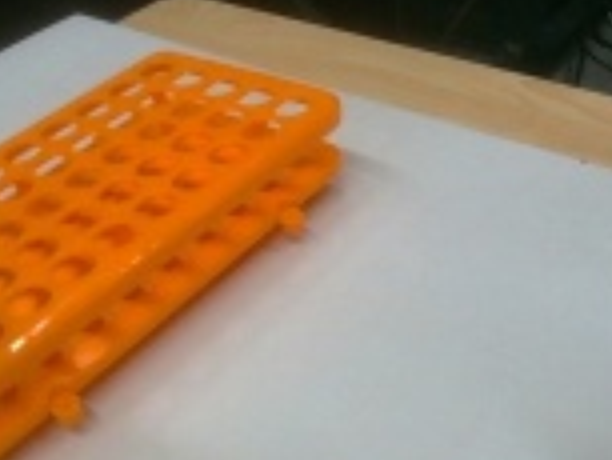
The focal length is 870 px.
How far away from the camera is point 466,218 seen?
402 millimetres

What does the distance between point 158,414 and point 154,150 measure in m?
0.122

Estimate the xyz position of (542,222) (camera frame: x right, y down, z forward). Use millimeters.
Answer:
(103, -3, 394)

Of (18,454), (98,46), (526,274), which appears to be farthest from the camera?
(98,46)

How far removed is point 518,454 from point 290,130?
17.0 centimetres

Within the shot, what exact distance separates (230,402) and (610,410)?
0.443 feet

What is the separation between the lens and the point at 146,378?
1.110ft

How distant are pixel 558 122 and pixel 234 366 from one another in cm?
25.6

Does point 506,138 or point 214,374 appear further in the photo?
point 506,138

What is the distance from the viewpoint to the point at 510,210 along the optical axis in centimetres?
40.4

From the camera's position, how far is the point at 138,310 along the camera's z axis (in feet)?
1.118

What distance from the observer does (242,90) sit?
42.3 cm

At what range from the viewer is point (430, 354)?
0.335 metres

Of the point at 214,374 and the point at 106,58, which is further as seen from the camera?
the point at 106,58

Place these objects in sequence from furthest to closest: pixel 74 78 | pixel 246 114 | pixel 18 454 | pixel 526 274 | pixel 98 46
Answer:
pixel 98 46
pixel 74 78
pixel 246 114
pixel 526 274
pixel 18 454

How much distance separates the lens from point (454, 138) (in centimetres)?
45.6

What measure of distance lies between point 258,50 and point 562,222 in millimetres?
286

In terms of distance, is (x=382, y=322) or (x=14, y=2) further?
(x=14, y=2)

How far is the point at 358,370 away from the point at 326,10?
4.828 ft

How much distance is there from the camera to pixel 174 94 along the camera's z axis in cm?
42.9

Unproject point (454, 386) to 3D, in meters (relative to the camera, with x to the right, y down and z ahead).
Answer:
(0.054, 0.058, 0.322)

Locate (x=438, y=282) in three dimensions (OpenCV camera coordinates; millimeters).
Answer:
(54, 22, 369)

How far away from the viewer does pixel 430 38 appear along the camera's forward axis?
167.5cm
